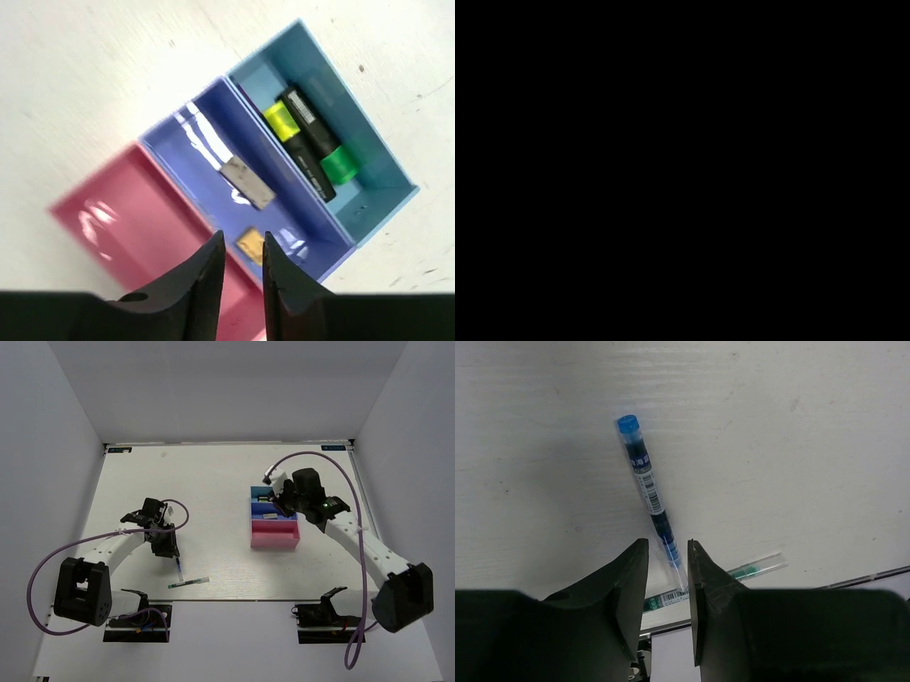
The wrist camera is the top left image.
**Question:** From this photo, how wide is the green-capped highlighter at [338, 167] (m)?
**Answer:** ~0.023 metres.

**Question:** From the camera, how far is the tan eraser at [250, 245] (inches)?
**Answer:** ~11.7 inches.

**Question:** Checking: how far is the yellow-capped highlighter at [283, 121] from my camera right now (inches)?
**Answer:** ~11.4 inches.

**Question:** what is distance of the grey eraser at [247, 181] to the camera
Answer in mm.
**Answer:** ~293 millimetres.

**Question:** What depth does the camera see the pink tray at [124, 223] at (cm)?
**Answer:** ~28.1 centimetres.

